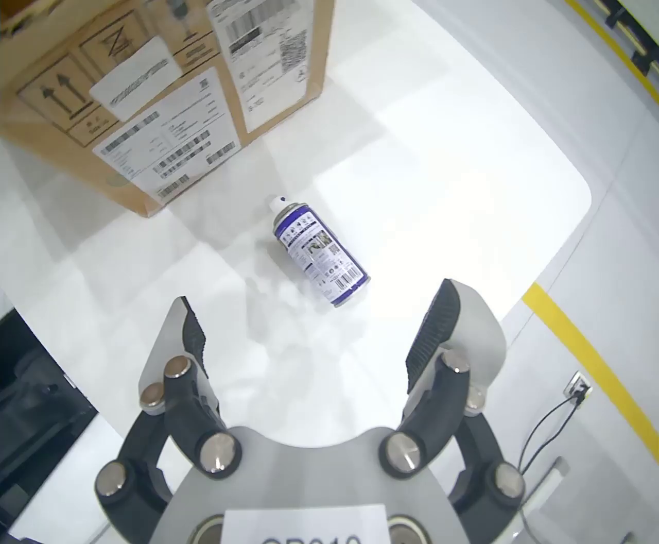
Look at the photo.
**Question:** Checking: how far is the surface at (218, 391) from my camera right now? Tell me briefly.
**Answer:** The depth of the surface at (218, 391) is 9 inches.

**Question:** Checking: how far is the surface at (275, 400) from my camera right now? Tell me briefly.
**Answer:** The depth of the surface at (275, 400) is 10 inches.

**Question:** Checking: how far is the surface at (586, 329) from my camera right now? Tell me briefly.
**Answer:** The depth of the surface at (586, 329) is 38 inches.

